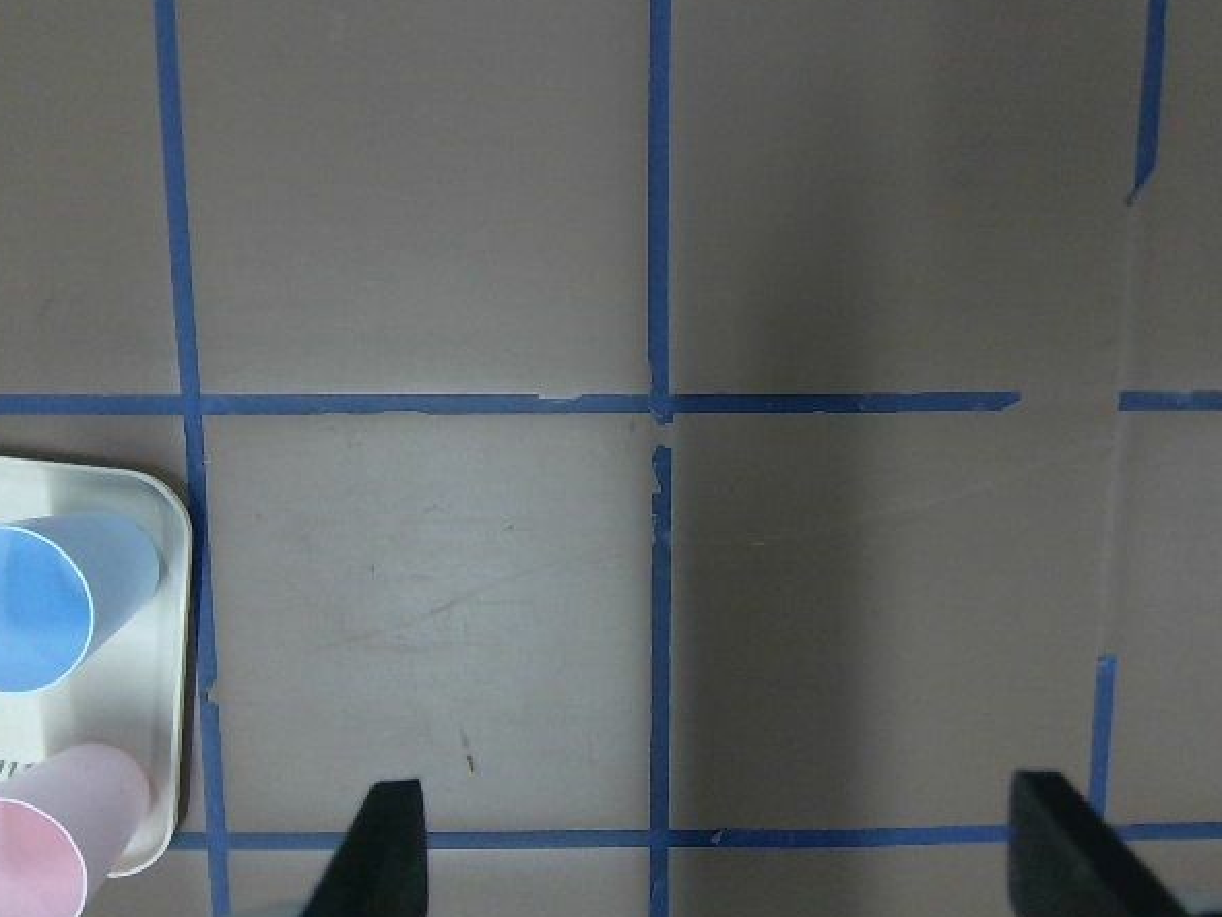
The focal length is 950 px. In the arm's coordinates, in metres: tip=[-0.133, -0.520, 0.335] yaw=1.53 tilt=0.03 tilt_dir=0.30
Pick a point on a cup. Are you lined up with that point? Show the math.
Cup: at (65, 614)
Spot straight below the gripper: (655, 475)
Gap right in the picture: about -0.299 m
Gap up in the picture: about -0.063 m
Picture right, in the arm's axes = (cos(yaw), sin(yaw)) = (cos(1.53), sin(1.53)) = (0.041, 0.999)
Picture up, in the arm's axes = (-sin(yaw), cos(yaw)) = (-0.999, 0.041)
Move = gap right * picture right + gap up * picture up = -0.299 * (0.041, 0.999) + (-0.063) * (-0.999, 0.041) = (0.051, -0.301) m
Target = tip + move = (-0.133, -0.520) + (0.051, -0.301) = (-0.082, -0.821) m
Distance to move = sqrt(0.051^2 + (-0.301)^2) = 0.305 m
Lined up (within 0.02 m)? 0.305 >= 0.02, so no
